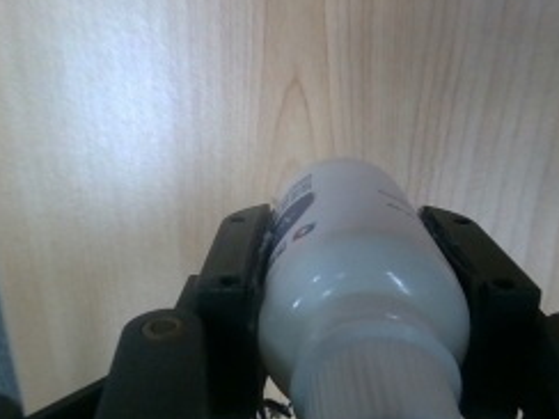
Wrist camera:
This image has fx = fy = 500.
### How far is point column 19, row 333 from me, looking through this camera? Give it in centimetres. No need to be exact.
It's roughly 22 cm from the lens.

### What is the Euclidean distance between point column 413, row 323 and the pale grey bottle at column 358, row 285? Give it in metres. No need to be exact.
The distance is about 0.01 m.

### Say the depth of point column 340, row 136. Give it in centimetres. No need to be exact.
The camera is 19 cm from point column 340, row 136.

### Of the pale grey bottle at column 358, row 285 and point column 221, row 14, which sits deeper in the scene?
Point column 221, row 14 is farther.

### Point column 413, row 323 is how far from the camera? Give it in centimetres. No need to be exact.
7 cm or so.

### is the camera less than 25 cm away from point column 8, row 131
Yes.

